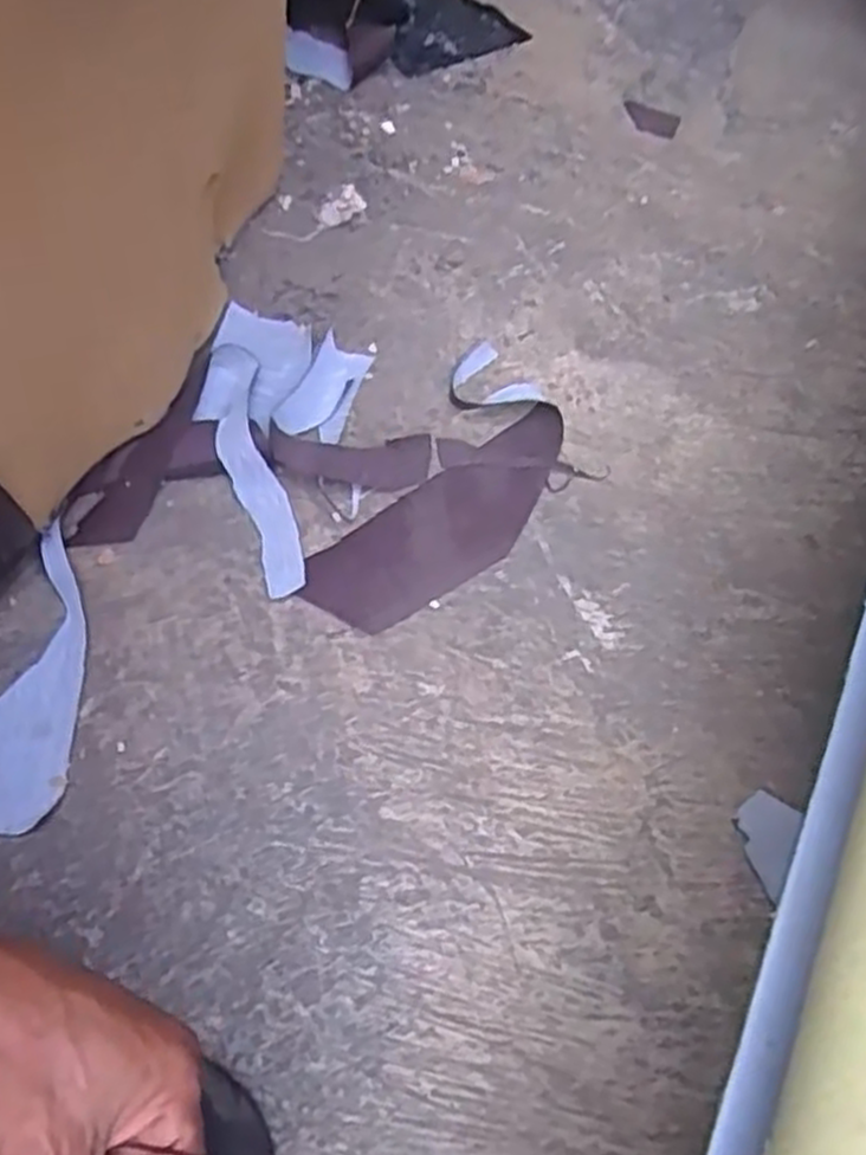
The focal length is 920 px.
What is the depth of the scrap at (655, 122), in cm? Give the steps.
Endpoints: (623, 106), (679, 125)
True size ≈ 5.0 cm
Apparent size = √((679 − 623)² + (125 − 106)²) = 59 px
Depth = focal length × true size / apparent size = 920 × 5.0 / 59 = 78.0 cm
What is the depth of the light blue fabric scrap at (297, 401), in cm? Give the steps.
Endpoints: (346, 352), (269, 598)
True size ≈ 17.2 cm
Apparent size = √((346 − 269)² + (598 − 352)²) = 258 px
Depth = focal length × true size / apparent size = 920 × 17.2 / 258 = 61.3 cm
